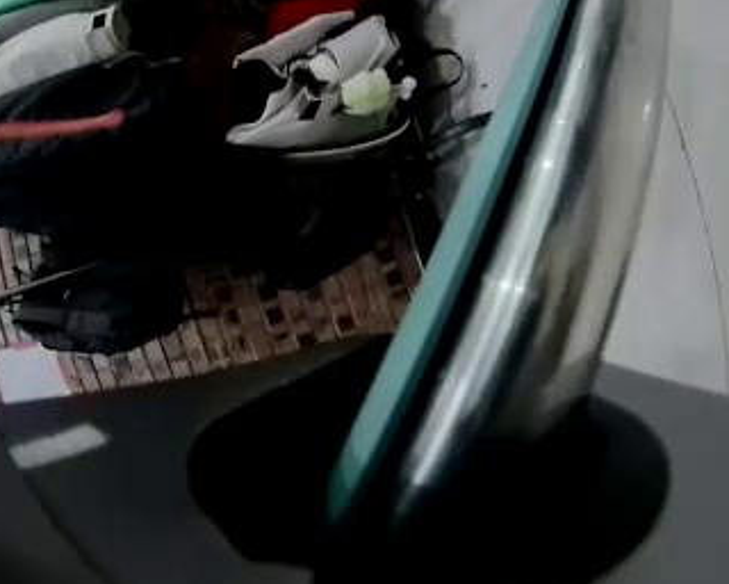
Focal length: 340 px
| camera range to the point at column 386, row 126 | 67.3 centimeters |
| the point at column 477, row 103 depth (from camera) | 64.4 centimeters |
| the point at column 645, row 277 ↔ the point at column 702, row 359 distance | 15.6 centimeters |
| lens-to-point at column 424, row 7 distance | 65.3 centimeters |
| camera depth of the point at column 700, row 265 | 34.1 centimeters |
